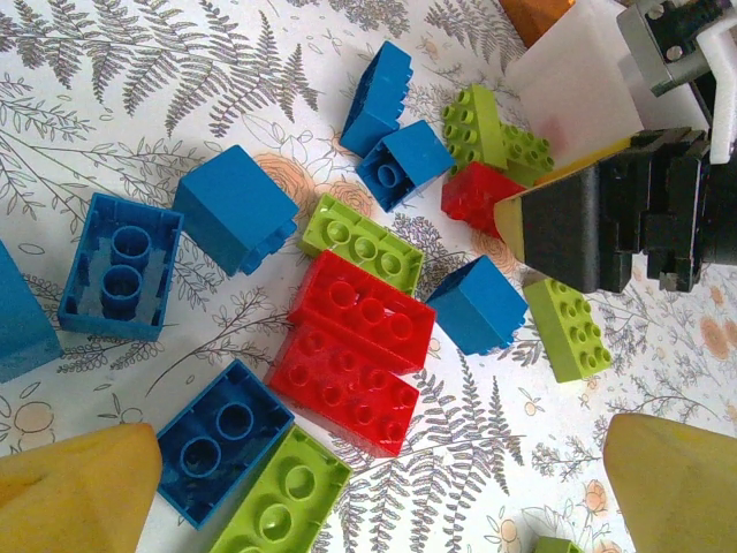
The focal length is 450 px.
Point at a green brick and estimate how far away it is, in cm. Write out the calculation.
Location: (341, 230)
Edge pixels: (310, 220), (419, 271)
Apparent size = √((419 - 310)² + (271 - 220)²) = 120 px
Actual size ≈ 6.4 cm
Depth = focal length × actual size / apparent size = 450 × 6.4 / 120 = 24.0 cm
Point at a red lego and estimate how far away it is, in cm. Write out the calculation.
Location: (357, 400)
Edge pixels: (279, 353), (406, 428)
Apparent size = √((406 - 279)² + (428 - 353)²) = 147 px
Actual size ≈ 6.3 cm
Depth = focal length × actual size / apparent size = 450 × 6.3 / 147 = 19.3 cm
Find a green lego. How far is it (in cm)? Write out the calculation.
Location: (559, 308)
Edge pixels: (541, 337), (591, 318)
Apparent size = √((591 - 541)² + (337 - 318)²) = 53 px
Actual size ≈ 3.5 cm
Depth = focal length × actual size / apparent size = 450 × 3.5 / 53 = 29.7 cm
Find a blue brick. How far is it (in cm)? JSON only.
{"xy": [215, 446], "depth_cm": 15.3}
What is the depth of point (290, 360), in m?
0.181
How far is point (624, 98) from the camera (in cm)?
29.4
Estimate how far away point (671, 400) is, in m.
0.335
